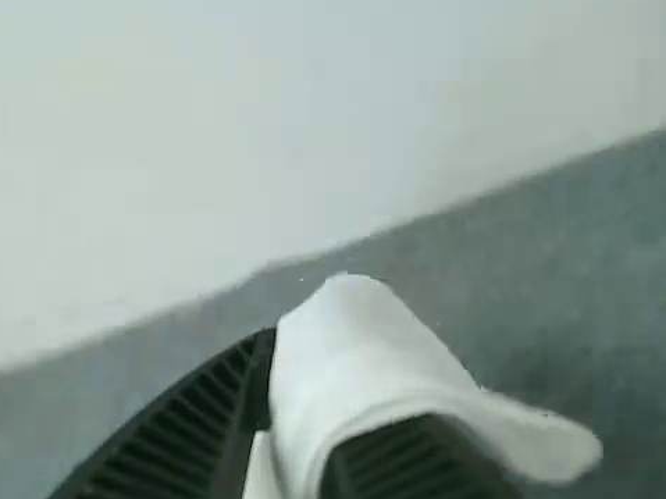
Find the depth of the surface at (220, 77). [millimeters]
Answer:
Approx. 451 mm.
The surface at (476, 260) and the surface at (376, 34): distance (millimeters)?
Answer:
Approx. 181 mm.
Estimate depth: the surface at (401, 110). [millimeters]
Answer:
Approx. 486 mm.
Judging from the image, how far is the surface at (401, 110) from the surface at (260, 35) (millimeters)?
Answer:
Approx. 123 mm.
